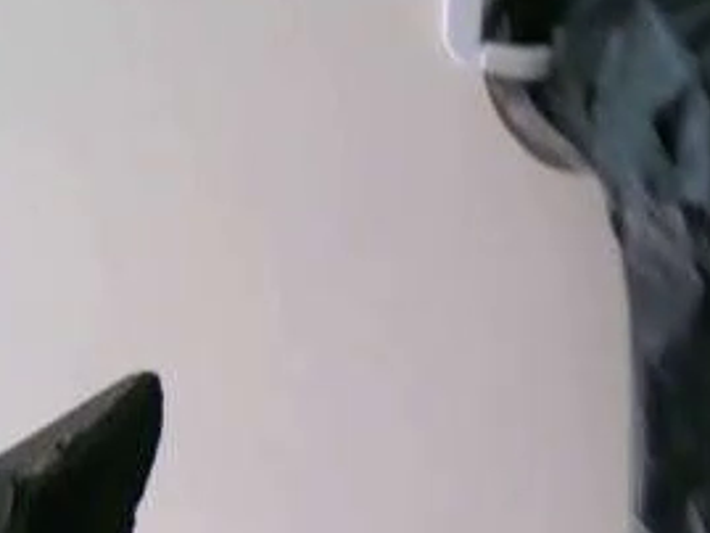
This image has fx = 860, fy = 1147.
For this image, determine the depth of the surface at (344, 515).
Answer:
19.1 in.
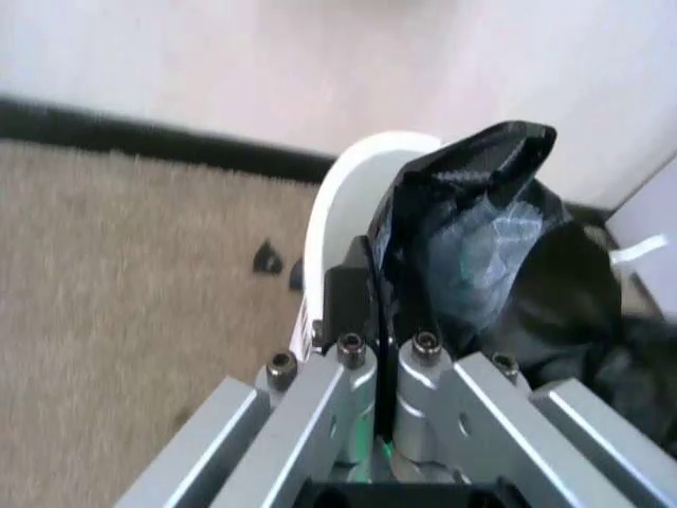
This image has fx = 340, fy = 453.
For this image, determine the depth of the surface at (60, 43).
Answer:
16.0 in.
